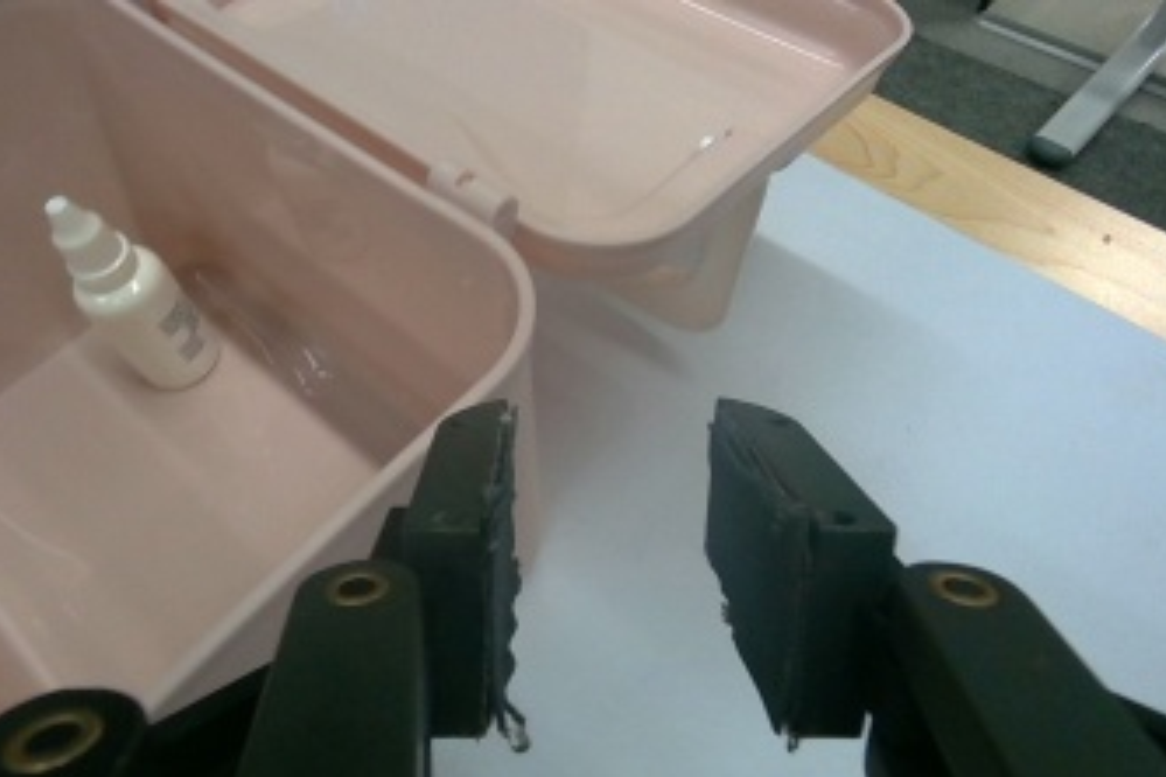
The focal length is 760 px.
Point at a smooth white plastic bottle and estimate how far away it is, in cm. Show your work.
Pixel: (138, 306)
Opposite edges: (55, 198), (194, 383)
Apparent span = sqrt((194 - 55)^2 + (383 - 198)^2) = 231 px
Actual span ≈ 8.1 cm
Distance from the camera = focal length * actual span / apparent span = 760 * 8.1 / 231 = 26.6 cm
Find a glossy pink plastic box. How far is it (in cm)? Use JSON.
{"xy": [211, 526], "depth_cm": 26.3}
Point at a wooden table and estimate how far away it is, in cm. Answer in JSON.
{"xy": [1069, 225], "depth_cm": 34.3}
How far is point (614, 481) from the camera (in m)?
0.265
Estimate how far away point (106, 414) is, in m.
0.288
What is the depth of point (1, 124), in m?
0.244
